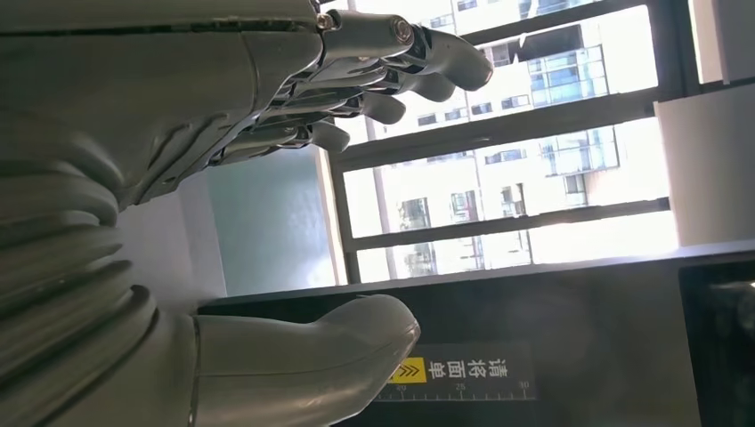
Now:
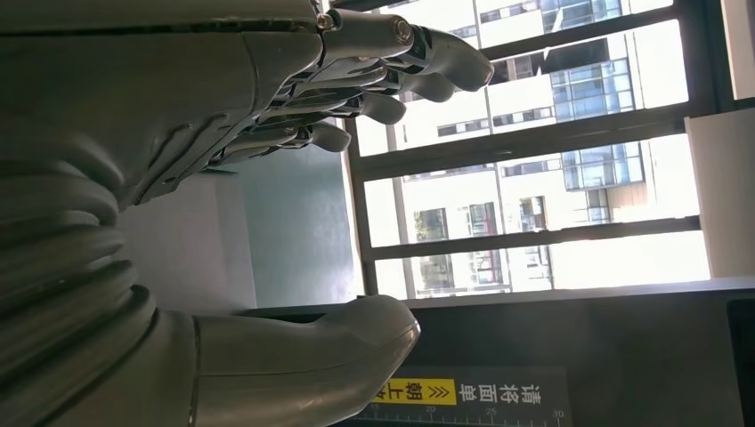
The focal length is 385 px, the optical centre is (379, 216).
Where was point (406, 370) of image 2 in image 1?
hidden
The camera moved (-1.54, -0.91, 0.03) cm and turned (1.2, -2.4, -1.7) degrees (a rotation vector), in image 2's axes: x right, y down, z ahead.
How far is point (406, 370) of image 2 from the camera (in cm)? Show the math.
In image 1: hidden, so can't triangulate
Depth by eye ≈ 33.5 cm
